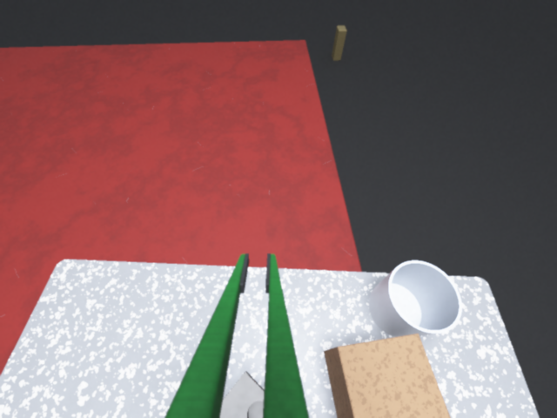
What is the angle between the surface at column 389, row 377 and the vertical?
90 deg.
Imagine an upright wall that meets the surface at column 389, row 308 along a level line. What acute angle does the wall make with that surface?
0 deg.
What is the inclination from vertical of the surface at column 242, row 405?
90 deg.
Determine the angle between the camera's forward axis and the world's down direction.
31 deg.
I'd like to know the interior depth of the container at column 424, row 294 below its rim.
0.079m.
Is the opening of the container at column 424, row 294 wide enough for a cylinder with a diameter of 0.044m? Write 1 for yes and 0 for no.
1
